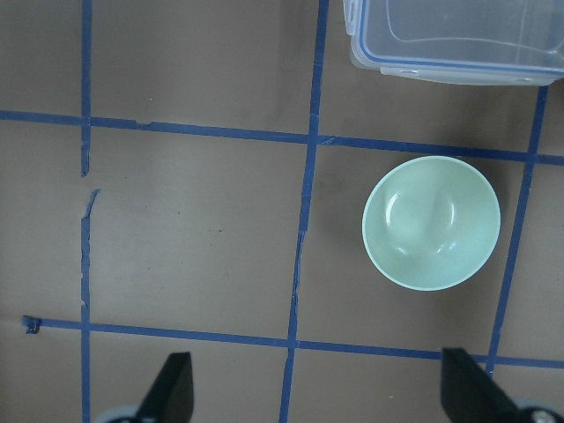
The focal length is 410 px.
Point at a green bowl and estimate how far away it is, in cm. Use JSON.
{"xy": [432, 219], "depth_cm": 45.1}
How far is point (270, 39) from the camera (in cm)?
42.7
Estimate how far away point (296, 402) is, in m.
0.50
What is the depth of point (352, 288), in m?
0.48
